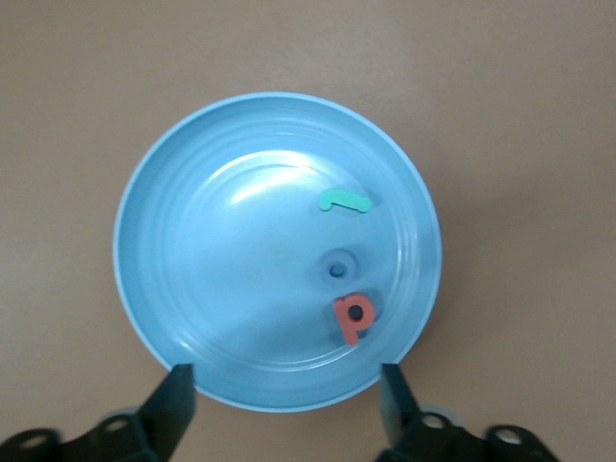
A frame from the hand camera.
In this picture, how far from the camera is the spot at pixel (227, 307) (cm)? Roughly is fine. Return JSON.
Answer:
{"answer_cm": 25}
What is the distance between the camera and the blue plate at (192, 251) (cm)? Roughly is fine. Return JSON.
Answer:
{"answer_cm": 24}
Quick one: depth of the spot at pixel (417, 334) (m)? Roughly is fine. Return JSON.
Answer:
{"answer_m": 0.23}
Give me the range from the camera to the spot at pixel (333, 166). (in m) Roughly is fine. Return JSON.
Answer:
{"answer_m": 0.23}
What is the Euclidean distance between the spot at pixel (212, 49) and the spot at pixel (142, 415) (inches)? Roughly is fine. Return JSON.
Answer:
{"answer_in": 8}
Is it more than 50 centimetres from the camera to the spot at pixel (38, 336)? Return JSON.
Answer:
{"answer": false}
